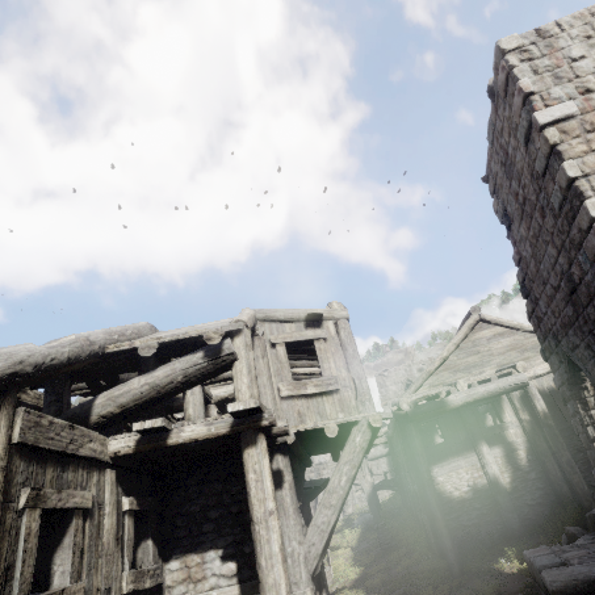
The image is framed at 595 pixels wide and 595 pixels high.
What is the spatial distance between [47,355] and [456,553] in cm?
1270

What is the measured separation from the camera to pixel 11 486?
16.0ft

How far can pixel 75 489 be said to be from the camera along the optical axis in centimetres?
600

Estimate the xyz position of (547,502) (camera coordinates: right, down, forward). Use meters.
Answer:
(9.15, 7.54, 14.21)

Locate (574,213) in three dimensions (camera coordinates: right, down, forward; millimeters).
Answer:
(4940, -1469, 7201)

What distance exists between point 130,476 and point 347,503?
3382 cm

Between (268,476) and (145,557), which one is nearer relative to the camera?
(268,476)

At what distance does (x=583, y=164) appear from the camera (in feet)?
22.9

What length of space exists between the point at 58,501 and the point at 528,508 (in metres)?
15.3

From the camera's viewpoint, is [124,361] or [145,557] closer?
[145,557]

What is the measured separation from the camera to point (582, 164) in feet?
23.0

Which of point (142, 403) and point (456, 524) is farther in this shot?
point (456, 524)

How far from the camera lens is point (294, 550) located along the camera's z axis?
7821mm

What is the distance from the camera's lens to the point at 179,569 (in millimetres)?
7928

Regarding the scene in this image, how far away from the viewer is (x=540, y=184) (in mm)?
8361

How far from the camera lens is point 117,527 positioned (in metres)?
6.69

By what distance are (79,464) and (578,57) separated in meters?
11.1

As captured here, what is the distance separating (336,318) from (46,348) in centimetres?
609

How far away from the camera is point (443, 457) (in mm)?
15621

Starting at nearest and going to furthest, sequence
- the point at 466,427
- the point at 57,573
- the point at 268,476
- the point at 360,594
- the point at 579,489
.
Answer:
1. the point at 57,573
2. the point at 268,476
3. the point at 579,489
4. the point at 360,594
5. the point at 466,427

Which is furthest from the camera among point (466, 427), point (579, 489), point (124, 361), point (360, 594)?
point (466, 427)

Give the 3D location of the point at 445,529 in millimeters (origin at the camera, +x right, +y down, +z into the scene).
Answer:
(4749, 7452, 12584)

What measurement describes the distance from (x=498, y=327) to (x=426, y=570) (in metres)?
10.0
